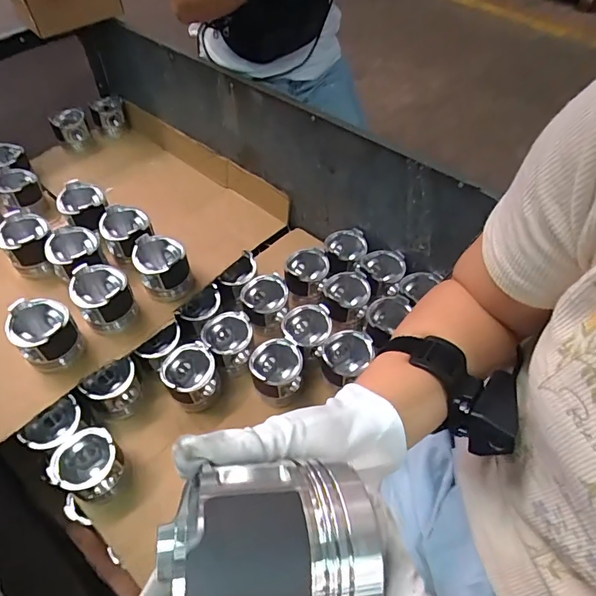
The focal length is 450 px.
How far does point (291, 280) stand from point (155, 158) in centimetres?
61.2

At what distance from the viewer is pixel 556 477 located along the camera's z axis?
29.6 centimetres

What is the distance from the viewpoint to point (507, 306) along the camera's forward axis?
349 millimetres

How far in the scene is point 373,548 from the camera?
0.213 meters

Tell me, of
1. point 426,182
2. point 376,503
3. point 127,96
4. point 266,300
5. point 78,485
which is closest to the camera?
point 376,503

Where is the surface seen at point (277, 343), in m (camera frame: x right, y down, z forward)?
(-0.033, 0.073, 0.731)

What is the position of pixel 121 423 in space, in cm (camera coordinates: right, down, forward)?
(-28.4, 20.3, 72.9)

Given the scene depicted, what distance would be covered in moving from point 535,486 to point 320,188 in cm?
70.1

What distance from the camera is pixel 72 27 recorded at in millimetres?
1056

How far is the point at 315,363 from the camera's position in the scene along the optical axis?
78.3 centimetres

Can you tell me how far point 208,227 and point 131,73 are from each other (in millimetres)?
562

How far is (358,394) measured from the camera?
11.54 inches

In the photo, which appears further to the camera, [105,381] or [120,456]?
[105,381]

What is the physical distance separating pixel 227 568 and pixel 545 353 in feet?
0.723

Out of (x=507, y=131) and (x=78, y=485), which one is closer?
(x=78, y=485)

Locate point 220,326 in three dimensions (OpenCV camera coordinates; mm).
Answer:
(-132, 49, 770)

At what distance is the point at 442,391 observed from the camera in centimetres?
32.0

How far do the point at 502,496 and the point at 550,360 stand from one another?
15.0 cm

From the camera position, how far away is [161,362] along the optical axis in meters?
0.744

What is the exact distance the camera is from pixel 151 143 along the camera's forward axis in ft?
3.964

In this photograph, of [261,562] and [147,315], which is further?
[147,315]

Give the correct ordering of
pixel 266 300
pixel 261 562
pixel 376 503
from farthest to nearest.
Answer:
pixel 266 300
pixel 376 503
pixel 261 562

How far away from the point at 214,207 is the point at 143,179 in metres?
0.198
